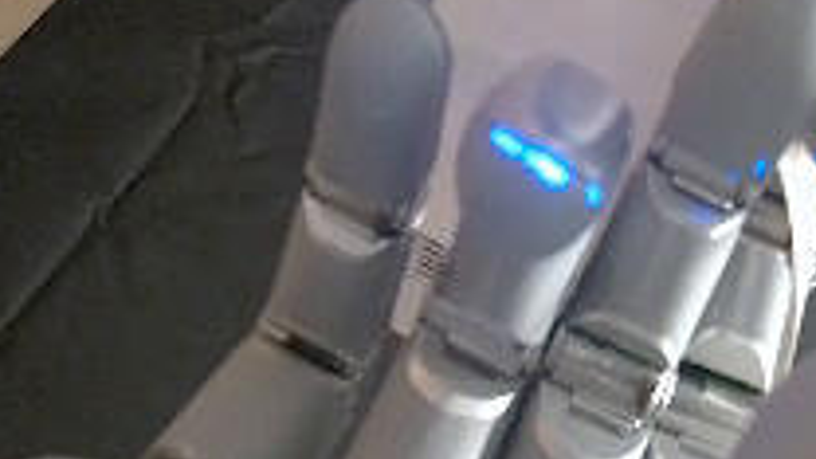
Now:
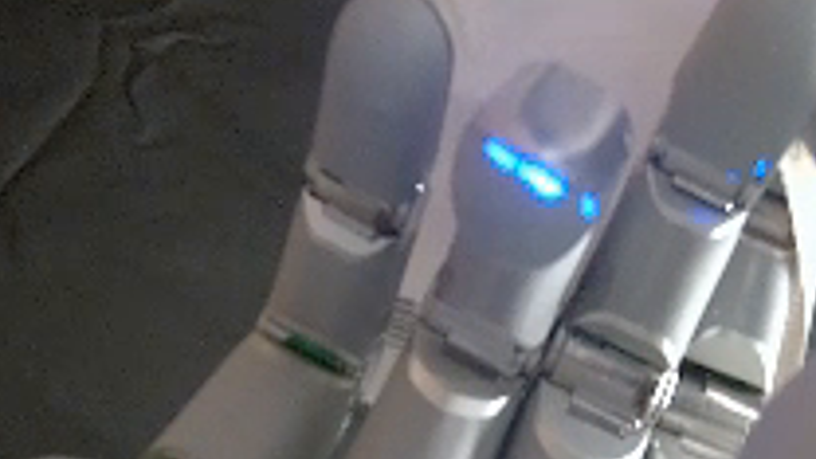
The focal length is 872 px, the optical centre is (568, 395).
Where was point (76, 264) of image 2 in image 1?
[180, 273]
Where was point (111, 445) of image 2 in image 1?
hidden
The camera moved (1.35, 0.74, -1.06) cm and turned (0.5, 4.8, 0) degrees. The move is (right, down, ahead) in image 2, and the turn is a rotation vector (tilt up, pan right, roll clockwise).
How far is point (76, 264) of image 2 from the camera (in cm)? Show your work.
In image 1: (180, 273)
Lens distortion: small, but non-square pixels can throw off triangulation
Depth by eye ~ 49.4 cm
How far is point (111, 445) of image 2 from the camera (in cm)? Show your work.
In image 1: hidden, so can't triangulate
Depth by eye ~ 48.9 cm
